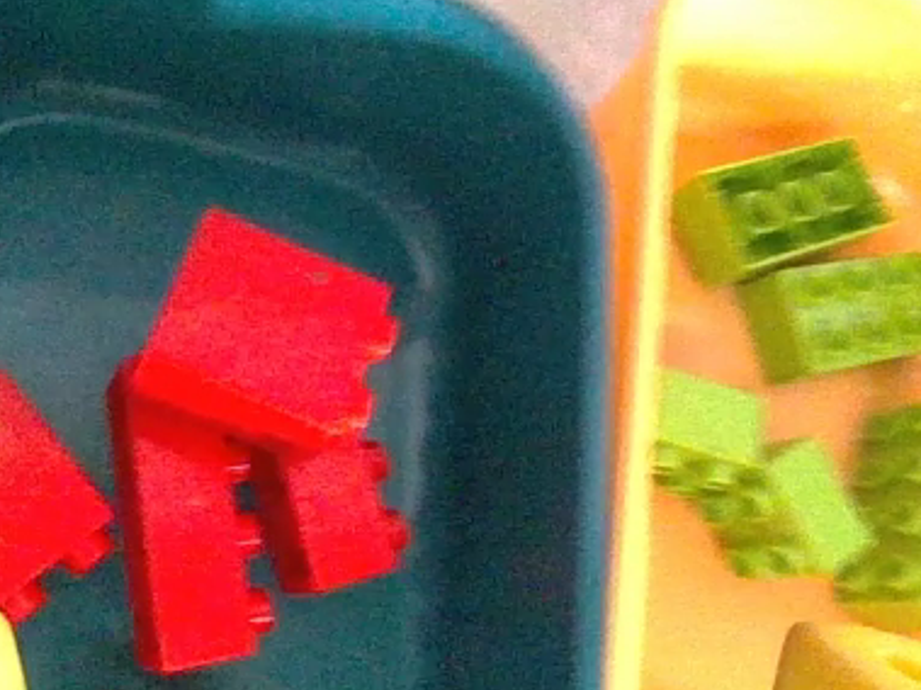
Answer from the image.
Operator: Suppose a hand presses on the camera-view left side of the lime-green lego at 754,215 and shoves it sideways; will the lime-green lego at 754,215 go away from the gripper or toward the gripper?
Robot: away from the gripper
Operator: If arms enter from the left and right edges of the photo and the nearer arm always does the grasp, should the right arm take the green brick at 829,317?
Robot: yes
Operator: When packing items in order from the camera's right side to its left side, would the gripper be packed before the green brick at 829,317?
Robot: no
